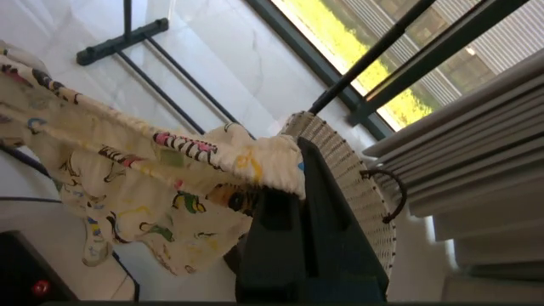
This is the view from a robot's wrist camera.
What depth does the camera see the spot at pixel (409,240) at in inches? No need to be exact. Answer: About 51 inches from the camera.
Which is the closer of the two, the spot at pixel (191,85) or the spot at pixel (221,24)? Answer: The nearer one is the spot at pixel (191,85).
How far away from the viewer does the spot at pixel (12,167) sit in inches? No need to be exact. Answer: The camera is 29 inches from the spot at pixel (12,167).
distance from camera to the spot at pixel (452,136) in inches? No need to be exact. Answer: About 41 inches from the camera.
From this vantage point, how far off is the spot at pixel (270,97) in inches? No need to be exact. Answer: 49 inches, roughly.
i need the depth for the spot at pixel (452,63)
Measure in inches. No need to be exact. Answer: Roughly 41 inches from the viewpoint.
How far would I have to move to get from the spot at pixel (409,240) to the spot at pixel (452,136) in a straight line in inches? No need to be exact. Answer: approx 22 inches
